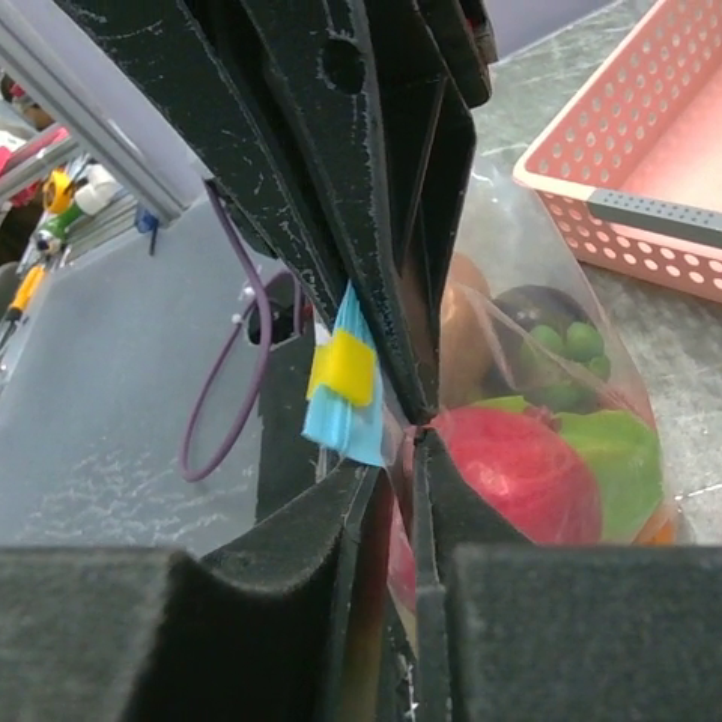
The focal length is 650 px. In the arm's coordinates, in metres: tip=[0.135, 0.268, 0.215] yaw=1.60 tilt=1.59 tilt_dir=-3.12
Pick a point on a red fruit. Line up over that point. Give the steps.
Red fruit: pixel (519, 465)
Going straight down, the gripper lands at: (615, 675)
Offset right in the picture ≈ 0.013 m, after correcting for the viewing angle (in raw pixels, the point is left of the landing spot)
Offset up in the picture ≈ 0.016 m
Picture right, in the arm's axes = (cos(yaw), sin(yaw)) = (cos(1.60), sin(1.60)) = (-0.029, 1.000)
Picture up, in the arm's axes = (-sin(yaw), cos(yaw)) = (-1.000, -0.029)
Move = offset right * picture right + offset up * picture up = 0.013 * (-0.029, 1.000) + 0.016 * (-1.000, -0.029) = (-0.016, 0.013) m
Target = tip + move = (0.135, 0.268) + (-0.016, 0.013) = (0.119, 0.281) m
Distance to move = sqrt((-0.016)^2 + 0.013^2) = 0.021 m
Lined up to begin with (within 0.02 m)? 0.021 >= 0.02, so no
